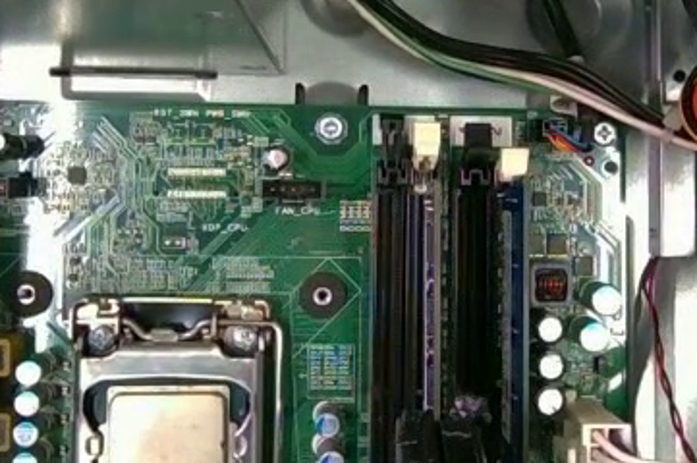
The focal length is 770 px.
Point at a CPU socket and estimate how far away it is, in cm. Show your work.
Position in the image: (165, 446)
Edges: (74, 431), (280, 431)
Apparent size = 280 - 74 = 206 px
True size ~ 5.1 cm
Depth = focal length * true size / apparent size = 770 * 5.1 / 206 = 19.1 cm
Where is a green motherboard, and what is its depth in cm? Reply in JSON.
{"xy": [165, 174], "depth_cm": 19.9}
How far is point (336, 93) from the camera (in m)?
0.212
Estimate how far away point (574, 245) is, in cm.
20.3
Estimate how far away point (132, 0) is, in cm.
12.7
